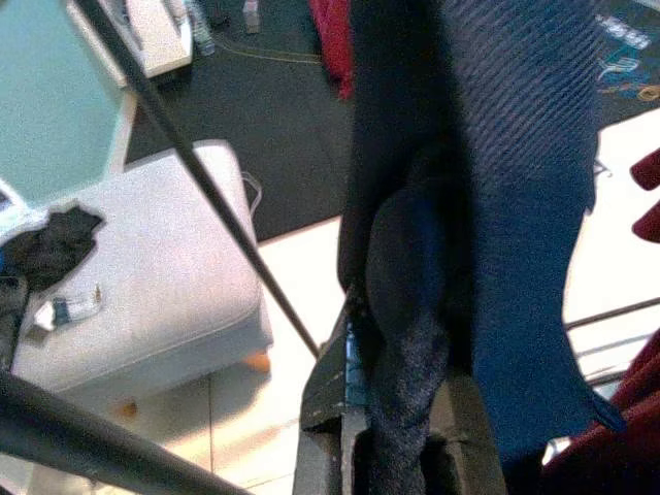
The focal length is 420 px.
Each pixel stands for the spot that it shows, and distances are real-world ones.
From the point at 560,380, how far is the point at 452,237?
0.054 m

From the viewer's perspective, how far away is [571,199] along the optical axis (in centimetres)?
6.9

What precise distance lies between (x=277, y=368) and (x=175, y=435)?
25.9cm

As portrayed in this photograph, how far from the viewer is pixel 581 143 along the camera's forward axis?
2.68 inches

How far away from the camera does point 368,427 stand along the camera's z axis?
0.062 metres

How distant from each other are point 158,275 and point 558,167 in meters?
0.722

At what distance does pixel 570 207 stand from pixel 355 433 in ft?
0.165

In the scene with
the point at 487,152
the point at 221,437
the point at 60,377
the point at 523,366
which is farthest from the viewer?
the point at 221,437

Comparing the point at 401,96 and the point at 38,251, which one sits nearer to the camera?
the point at 401,96

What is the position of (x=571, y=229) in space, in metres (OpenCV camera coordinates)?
(0.040, -0.003, 0.071)

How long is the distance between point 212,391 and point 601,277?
35.27 inches

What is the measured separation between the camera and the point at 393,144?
7.0 centimetres

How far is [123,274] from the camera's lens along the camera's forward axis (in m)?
0.723

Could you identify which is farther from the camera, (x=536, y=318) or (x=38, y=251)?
(x=38, y=251)

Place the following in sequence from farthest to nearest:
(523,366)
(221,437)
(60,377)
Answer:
(221,437) > (60,377) > (523,366)

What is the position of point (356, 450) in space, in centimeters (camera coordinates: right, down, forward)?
(0.3, 3.0, 6.1)

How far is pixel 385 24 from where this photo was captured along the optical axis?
6.4 cm

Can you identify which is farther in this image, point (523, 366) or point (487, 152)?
point (523, 366)

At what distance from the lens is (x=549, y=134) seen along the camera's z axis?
6.3 cm

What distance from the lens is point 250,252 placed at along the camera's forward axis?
0.542 metres

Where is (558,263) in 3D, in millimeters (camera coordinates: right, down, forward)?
(38, 3, 72)

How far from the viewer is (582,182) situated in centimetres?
7.1

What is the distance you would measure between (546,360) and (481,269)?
3.7 centimetres
